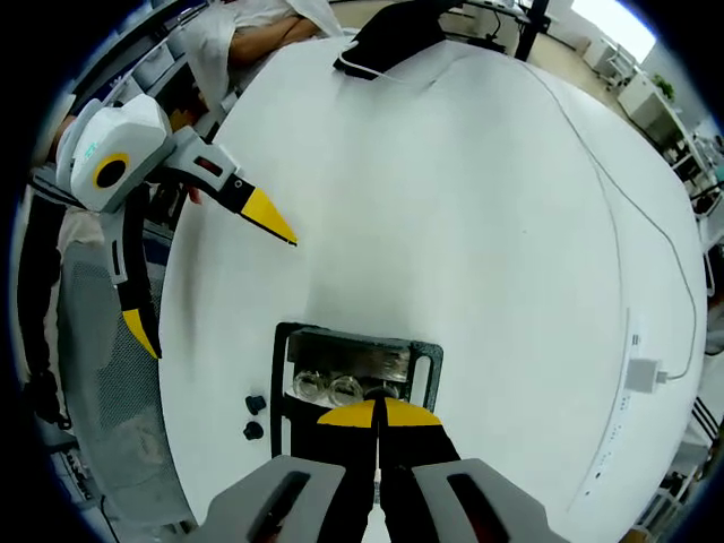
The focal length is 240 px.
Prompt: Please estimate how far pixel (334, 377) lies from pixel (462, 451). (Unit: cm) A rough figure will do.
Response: Close to 14 cm.

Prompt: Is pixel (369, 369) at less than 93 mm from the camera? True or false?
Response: false

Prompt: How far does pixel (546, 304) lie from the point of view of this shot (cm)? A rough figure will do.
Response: Close to 18 cm.

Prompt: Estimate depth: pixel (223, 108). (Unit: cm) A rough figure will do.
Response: About 48 cm from the camera.

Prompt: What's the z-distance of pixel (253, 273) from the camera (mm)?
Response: Roughly 200 mm.

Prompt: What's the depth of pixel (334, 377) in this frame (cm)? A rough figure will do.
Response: The depth is 14 cm.

